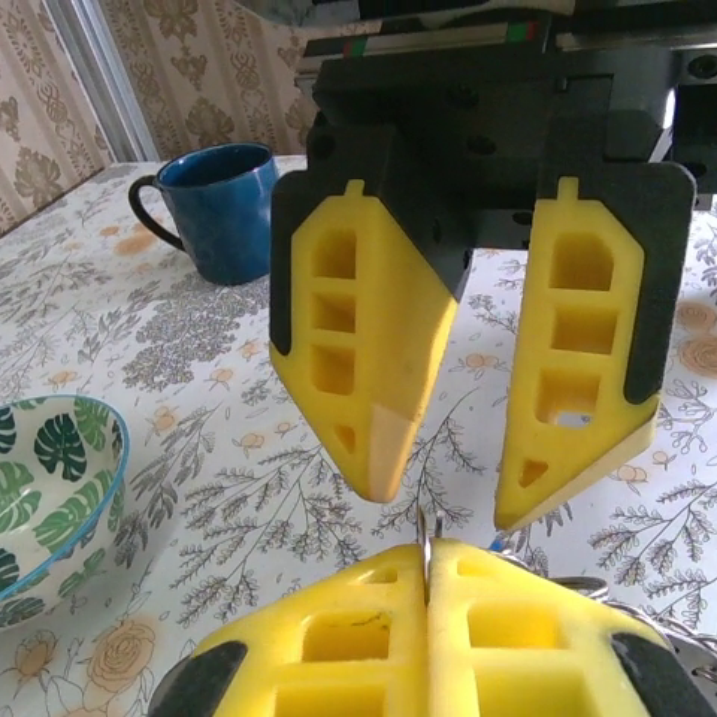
<question>Compared with panning left, does panning the camera right carry less or more chance of the leaf-patterned bowl seen at (29, 474) blocking the middle of the view?
(a) less (b) more</question>
<answer>(a)</answer>
<question>Were the dark blue mug seen at (214, 187) dragged directly toward the gripper, would it drift left or right in this view?
(a) right (b) left</question>
<answer>(a)</answer>
